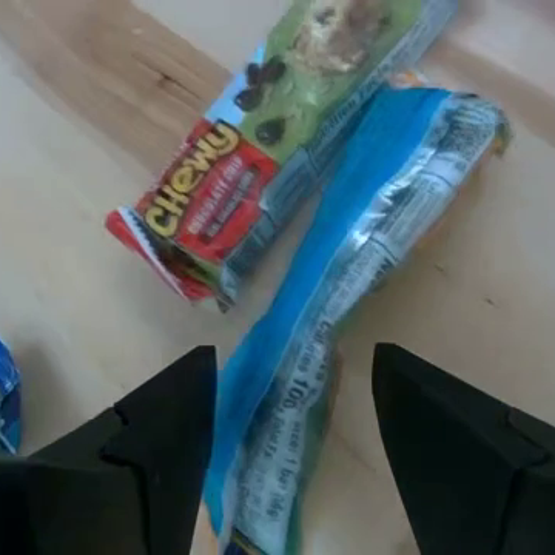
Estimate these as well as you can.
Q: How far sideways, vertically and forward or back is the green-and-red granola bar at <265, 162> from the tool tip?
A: Looks like 0.007 m left, 0.041 m up and 0.030 m forward.
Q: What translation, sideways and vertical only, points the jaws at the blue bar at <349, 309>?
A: 0.010 m right and 0.015 m up in the tool frame.
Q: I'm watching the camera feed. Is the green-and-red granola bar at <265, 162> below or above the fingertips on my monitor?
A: In the image, the green-and-red granola bar at <265, 162> is above the fingertips.
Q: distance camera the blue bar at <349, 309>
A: 0.104 m or so.
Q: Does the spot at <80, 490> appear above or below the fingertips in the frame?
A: The spot at <80, 490> appears below the fingertips in the frame.
